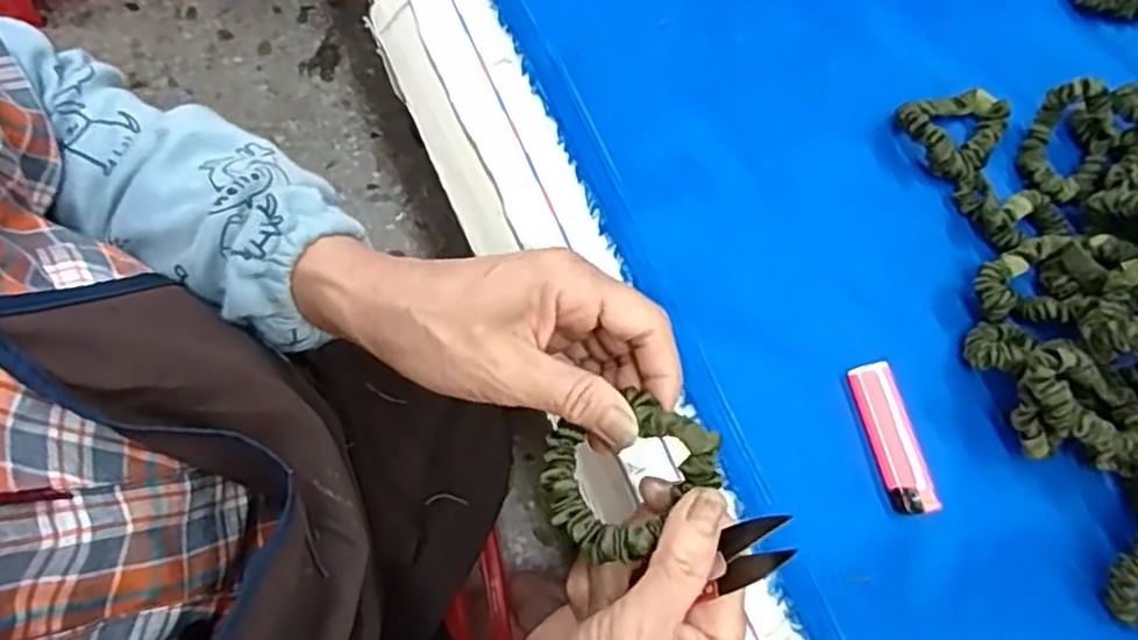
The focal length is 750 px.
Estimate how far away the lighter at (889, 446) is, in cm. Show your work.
Opposite edges: (864, 365), (920, 514)
Physical span ≈ 8.5 cm
Span in the image = √((920 − 864)² + (514 − 365)²) = 159 px
Distance from the camera = focal length × physical span ÷ span in the image = 750 × 8.5 ÷ 159 = 40.1 cm
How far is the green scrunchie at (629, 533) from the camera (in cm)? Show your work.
Opposite edges: (538, 477), (722, 477)
Physical span ≈ 6.9 cm
Span in the image = 722 − 538 = 184 px
Distance from the camera = focal length × physical span ÷ span in the image = 750 × 6.9 ÷ 184 = 28.1 cm
